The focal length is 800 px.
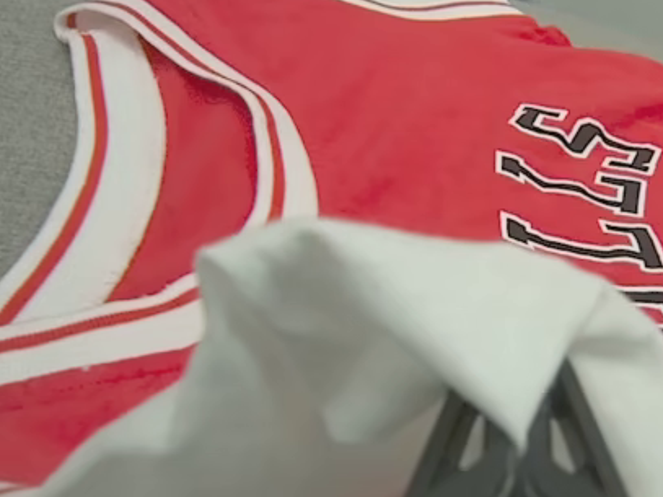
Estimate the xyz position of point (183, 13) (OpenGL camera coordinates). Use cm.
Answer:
(-4.7, 7.7, -28.6)

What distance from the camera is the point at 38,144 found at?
0.770 feet

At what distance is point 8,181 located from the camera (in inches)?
8.75

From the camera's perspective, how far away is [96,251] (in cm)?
20.5

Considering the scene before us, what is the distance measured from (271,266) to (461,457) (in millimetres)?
28

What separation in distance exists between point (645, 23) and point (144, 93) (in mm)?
659

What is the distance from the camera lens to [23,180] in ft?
0.73

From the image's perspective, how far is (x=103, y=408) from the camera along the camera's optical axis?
17.0 centimetres

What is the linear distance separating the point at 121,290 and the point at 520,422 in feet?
0.45

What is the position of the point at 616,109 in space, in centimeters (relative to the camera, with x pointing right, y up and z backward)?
(11.3, 5.6, -30.7)

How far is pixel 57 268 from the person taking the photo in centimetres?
20.0

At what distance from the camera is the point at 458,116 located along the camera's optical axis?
27.7 centimetres

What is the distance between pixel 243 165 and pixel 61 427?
10.0cm

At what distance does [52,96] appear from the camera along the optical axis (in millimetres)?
251

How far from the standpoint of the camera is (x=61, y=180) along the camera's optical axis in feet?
0.74

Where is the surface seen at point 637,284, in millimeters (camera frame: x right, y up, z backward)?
(96, -11, -238)
